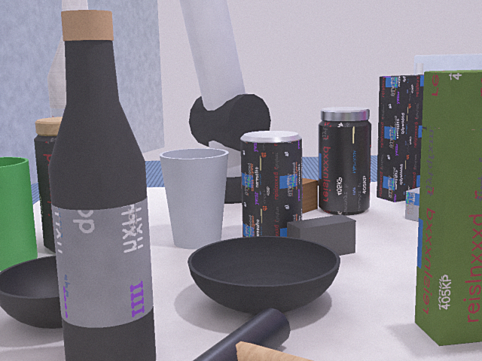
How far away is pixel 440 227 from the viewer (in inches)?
15.86

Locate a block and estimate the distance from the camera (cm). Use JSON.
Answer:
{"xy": [327, 232], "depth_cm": 59.9}

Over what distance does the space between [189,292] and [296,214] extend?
0.528 feet

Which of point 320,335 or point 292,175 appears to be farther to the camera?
point 292,175

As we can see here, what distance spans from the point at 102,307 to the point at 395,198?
0.555 meters

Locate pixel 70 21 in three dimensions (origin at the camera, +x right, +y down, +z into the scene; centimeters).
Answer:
(-10.0, -9.3, 34.5)

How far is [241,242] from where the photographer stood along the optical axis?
550 millimetres

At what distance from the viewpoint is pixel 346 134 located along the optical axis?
0.739 metres

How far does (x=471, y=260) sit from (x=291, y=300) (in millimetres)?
131

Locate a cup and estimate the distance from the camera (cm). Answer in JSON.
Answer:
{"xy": [195, 194], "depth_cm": 62.2}

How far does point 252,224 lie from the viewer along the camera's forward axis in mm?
628

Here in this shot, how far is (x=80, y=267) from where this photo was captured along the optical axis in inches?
14.13

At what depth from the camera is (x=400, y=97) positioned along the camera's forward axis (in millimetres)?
799

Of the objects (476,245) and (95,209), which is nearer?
(95,209)

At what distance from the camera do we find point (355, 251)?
617 mm

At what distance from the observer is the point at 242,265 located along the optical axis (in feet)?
1.785

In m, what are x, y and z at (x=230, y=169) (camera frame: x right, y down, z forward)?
(-0.015, -0.016, 0.851)

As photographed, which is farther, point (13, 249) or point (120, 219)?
point (13, 249)

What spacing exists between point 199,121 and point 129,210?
505 millimetres
